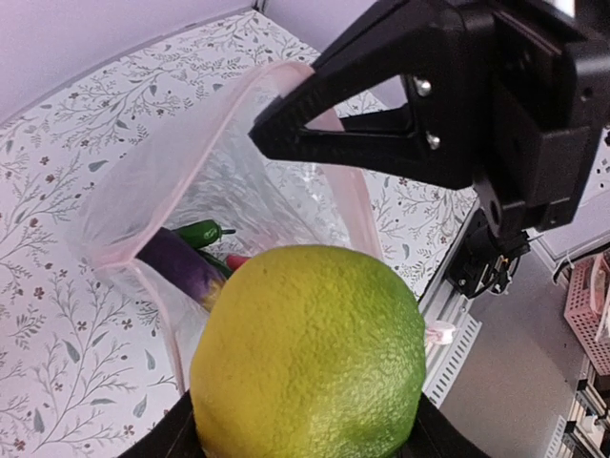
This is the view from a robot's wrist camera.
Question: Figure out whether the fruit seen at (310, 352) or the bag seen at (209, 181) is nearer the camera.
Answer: Going with the fruit.

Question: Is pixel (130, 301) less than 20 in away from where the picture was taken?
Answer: Yes.

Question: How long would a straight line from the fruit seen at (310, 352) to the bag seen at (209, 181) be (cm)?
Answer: approx 42.0 cm

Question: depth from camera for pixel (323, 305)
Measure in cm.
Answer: Depth: 6.8 cm.

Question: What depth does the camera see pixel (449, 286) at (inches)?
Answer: Roughly 19.9 in.

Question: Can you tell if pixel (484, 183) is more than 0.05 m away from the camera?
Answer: Yes.

